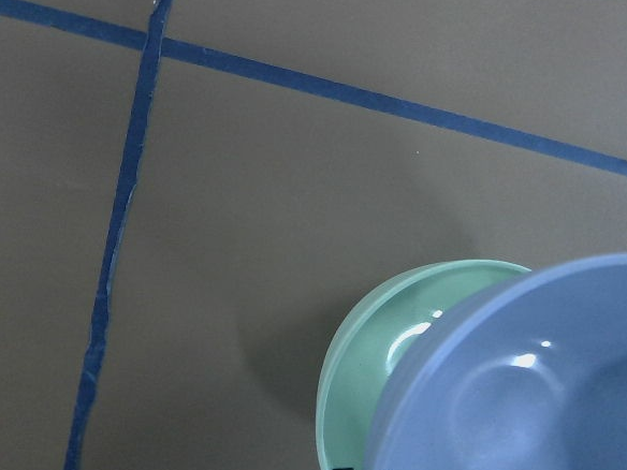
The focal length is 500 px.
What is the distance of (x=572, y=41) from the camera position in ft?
0.979

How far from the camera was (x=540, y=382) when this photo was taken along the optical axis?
0.209 meters

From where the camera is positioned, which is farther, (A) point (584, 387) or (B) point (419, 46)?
(B) point (419, 46)

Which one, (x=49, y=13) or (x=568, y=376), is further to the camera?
(x=49, y=13)

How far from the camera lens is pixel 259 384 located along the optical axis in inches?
11.23

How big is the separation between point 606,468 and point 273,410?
167 millimetres

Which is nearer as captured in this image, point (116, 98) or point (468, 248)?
point (116, 98)

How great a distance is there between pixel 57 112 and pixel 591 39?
30.8 cm

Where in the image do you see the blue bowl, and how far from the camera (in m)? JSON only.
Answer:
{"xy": [540, 379], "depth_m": 0.209}

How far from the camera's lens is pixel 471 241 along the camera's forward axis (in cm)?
30.0

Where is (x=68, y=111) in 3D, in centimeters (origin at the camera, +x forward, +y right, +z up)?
(25.5, -12.4, 6.3)

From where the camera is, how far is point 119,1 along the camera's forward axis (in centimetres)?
25.5

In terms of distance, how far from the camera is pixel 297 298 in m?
0.284

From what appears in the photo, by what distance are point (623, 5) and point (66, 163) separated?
0.338 m

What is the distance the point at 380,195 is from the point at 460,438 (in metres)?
0.136

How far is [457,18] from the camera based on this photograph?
28.5 centimetres

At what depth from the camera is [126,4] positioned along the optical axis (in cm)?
25.5

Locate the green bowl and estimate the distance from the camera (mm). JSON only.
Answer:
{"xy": [368, 369], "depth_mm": 273}

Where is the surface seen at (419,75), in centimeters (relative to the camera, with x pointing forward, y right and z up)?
(28.5, 6.1, 9.1)
